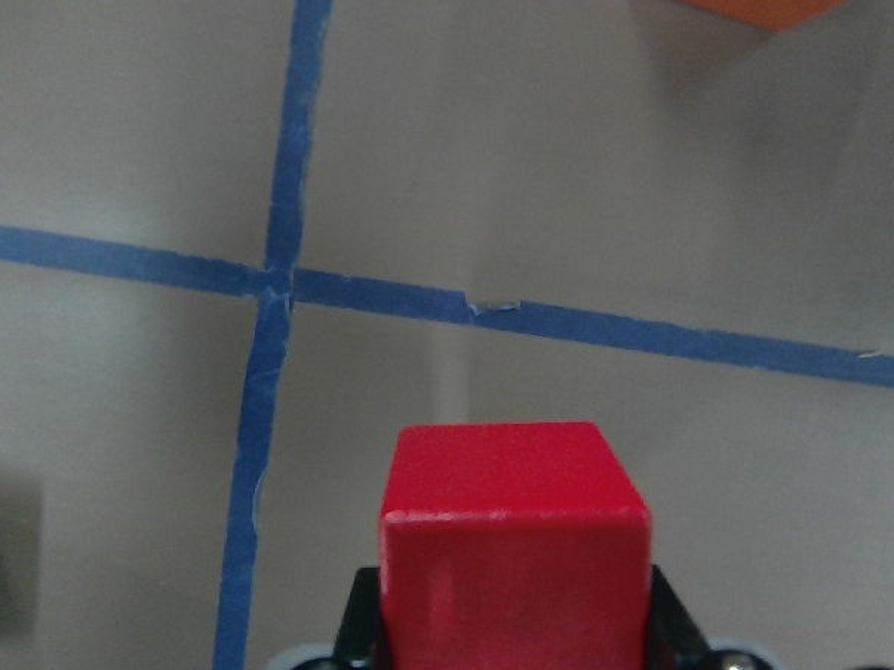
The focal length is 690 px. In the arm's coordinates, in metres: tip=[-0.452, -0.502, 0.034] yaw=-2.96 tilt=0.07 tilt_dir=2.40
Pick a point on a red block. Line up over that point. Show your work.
Red block: pixel (515, 523)
Where the gripper would land: (505, 603)
Gap right in the image ~ 0.000 m
Gap up in the image ~ 0.032 m
Image right, in the arm's axes = (cos(yaw), sin(yaw)) = (cos(-2.96), sin(-2.96)) = (-0.984, -0.181)
Image up, in the arm's axes = (-sin(yaw), cos(yaw)) = (0.181, -0.984)
Move = gap right * image right + gap up * image up = 0.000 * (-0.984, -0.181) + 0.032 * (0.181, -0.984) = (0.006, -0.031) m
New position = tip + move = (-0.452, -0.502) + (0.006, -0.031) = (-0.446, -0.533) m
Length of the move = sqrt(0.006**2 + (-0.031)**2) = 0.032 m
Lined up before the move (within 0.02 m)? 0.032 >= 0.02, so no
